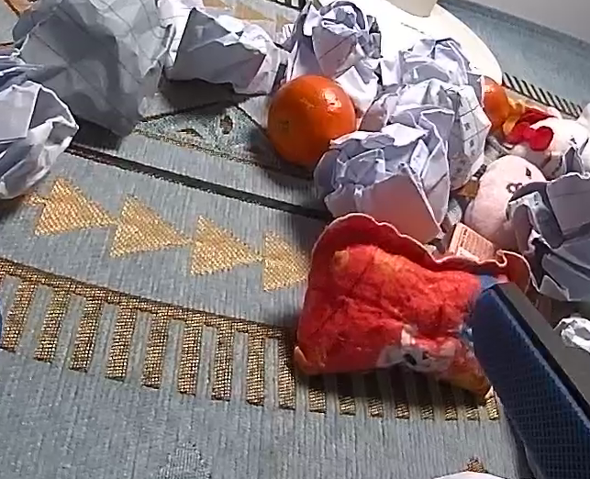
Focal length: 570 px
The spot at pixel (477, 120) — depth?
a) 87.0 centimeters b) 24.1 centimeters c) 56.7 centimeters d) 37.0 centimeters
b)
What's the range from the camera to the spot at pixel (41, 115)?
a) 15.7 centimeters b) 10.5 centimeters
a)
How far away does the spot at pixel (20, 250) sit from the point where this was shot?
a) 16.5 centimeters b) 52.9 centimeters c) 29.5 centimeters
a)
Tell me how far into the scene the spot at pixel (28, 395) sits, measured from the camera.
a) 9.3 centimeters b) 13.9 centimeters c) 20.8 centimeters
b)
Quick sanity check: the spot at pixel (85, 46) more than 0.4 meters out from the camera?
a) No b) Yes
a)
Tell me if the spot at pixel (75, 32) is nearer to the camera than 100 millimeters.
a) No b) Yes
a)
